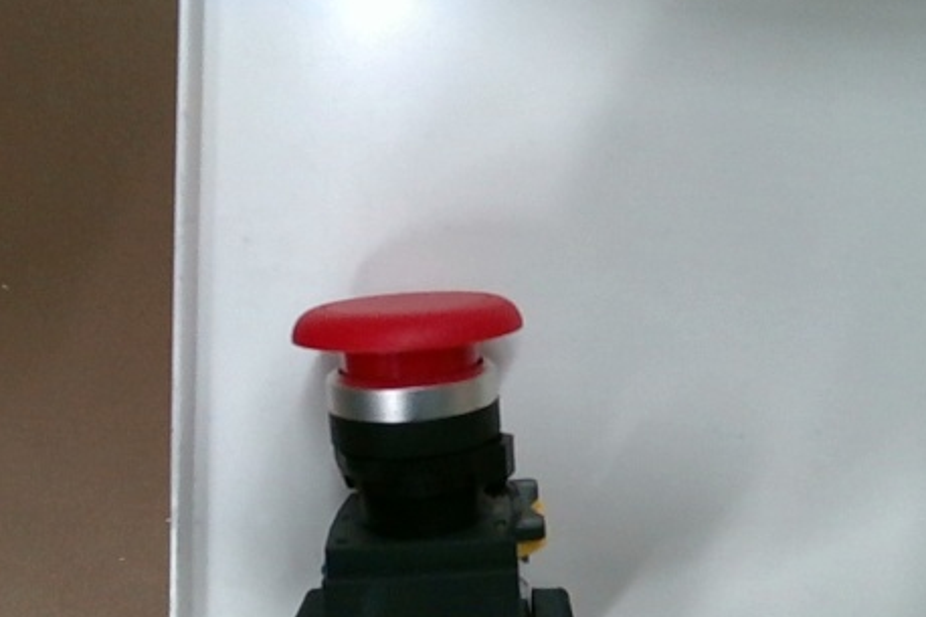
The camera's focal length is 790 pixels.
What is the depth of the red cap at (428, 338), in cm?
13.0
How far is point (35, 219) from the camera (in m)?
0.293
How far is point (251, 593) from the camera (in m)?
0.166
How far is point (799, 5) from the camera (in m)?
0.153
